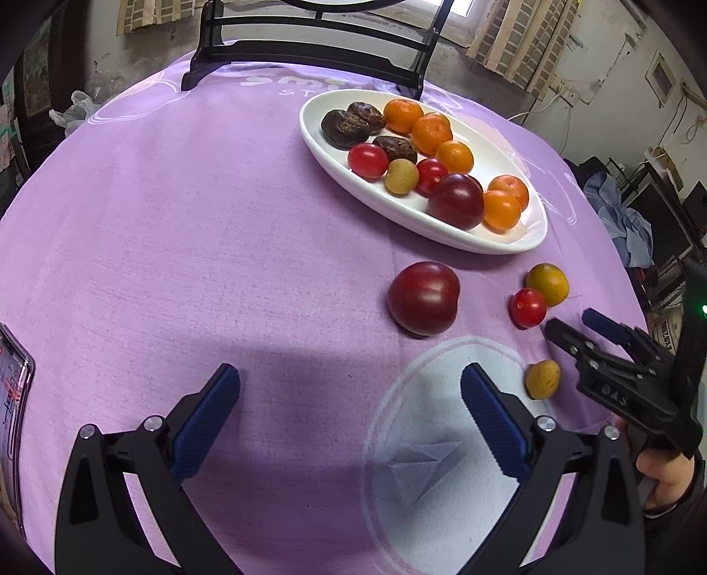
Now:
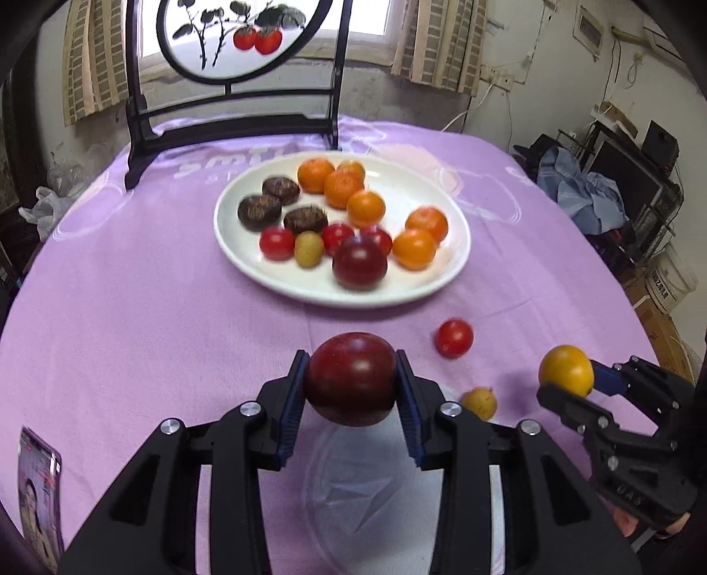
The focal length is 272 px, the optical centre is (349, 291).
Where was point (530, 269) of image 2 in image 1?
[581, 270]
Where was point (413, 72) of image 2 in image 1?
[488, 59]
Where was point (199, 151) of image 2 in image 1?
[270, 69]
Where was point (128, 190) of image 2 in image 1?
[184, 91]
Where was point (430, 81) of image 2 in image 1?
[503, 72]
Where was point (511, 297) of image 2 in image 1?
hidden
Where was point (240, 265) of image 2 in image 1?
[333, 165]
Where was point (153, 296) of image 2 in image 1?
[205, 184]
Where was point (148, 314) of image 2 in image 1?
[195, 203]
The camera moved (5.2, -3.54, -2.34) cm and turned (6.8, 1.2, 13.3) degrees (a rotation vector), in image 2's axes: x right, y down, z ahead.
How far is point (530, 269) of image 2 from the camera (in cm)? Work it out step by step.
Same point in image 1: (581, 270)
Lens distortion: too large to triangulate
Depth ≈ 28.1 cm
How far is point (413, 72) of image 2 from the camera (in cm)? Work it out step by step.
Same point in image 1: (488, 59)
Lens distortion: too large to triangulate
Depth ≈ 64.1 cm
